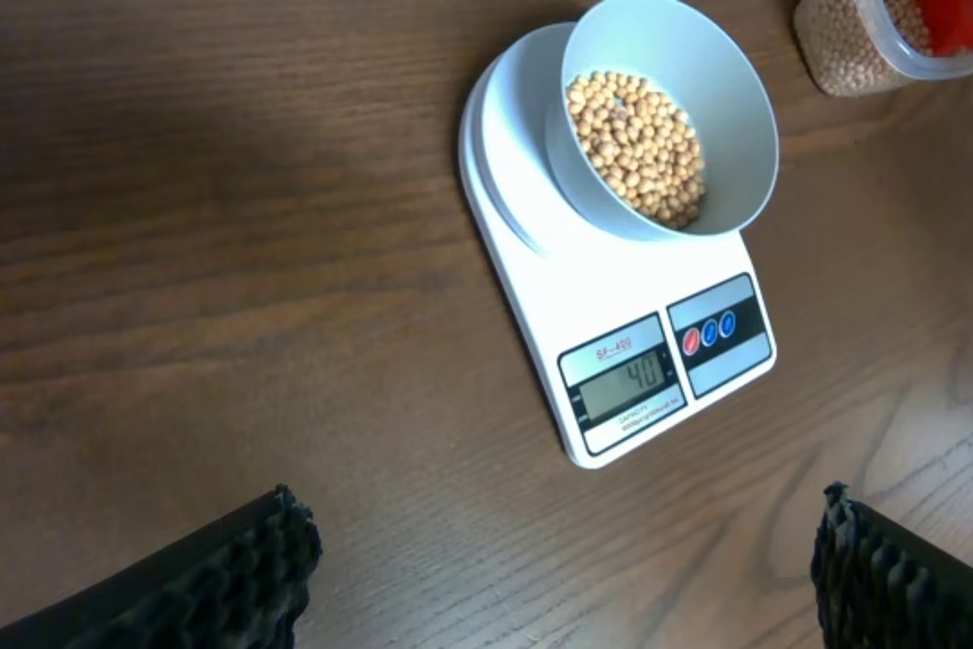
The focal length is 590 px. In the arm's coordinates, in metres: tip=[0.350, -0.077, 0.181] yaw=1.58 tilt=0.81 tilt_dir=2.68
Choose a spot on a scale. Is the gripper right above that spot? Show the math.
Scale: at (644, 323)
Where the gripper would land: (381, 492)
Gap right in the picture ≈ 0.127 m
Gap up in the picture ≈ 0.088 m
Picture right, in the arm's axes = (cos(yaw), sin(yaw)) = (cos(1.58), sin(1.58)) = (-0.009, 1.000)
Picture up, in the arm's axes = (-sin(yaw), cos(yaw)) = (-1.000, -0.009)
Move = gap right × picture right + gap up × picture up = 0.127 × (-0.009, 1.000) + 0.088 × (-1.000, -0.009) = (-0.089, 0.126) m
New position = tip + move = (0.350, -0.077) + (-0.089, 0.126) = (0.261, 0.049) m
Length of the move = √((-0.089)² + 0.126²) = 0.154 m
Lined up (within 0.02 m)? 0.154 ≥ 0.02, so no
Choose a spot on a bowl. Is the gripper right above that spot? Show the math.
Bowl: at (647, 38)
Where the gripper would land: (381, 492)
Gap right in the picture ≈ 0.102 m
Gap up in the picture ≈ 0.223 m
Picture right, in the arm's axes = (cos(yaw), sin(yaw)) = (cos(1.58), sin(1.58)) = (-0.009, 1.000)
Picture up, in the arm's axes = (-sin(yaw), cos(yaw)) = (-1.000, -0.009)
Move = gap right × picture right + gap up × picture up = 0.102 × (-0.009, 1.000) + 0.223 × (-1.000, -0.009) = (-0.224, 0.100) m
New position = tip + move = (0.350, -0.077) + (-0.224, 0.100) = (0.126, 0.023) m
Length of the move = √((-0.224)² + 0.100²) = 0.245 m
Lined up (within 0.02 m)? 0.245 ≥ 0.02, so no
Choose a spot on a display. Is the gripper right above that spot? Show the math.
Display: at (635, 377)
Where the gripper would land: (381, 492)
Gap right in the picture ≈ 0.123 m
Gap up in the picture ≈ 0.059 m
Picture right, in the arm's axes = (cos(yaw), sin(yaw)) = (cos(1.58), sin(1.58)) = (-0.009, 1.000)
Picture up, in the arm's axes = (-sin(yaw), cos(yaw)) = (-1.000, -0.009)
Move = gap right × picture right + gap up × picture up = 0.123 × (-0.009, 1.000) + 0.059 × (-1.000, -0.009) = (-0.060, 0.122) m
New position = tip + move = (0.350, -0.077) + (-0.060, 0.122) = (0.290, 0.045) m
Length of the move = √((-0.060)² + 0.122²) = 0.136 m
Lined up (within 0.02 m)? 0.136 ≥ 0.02, so no
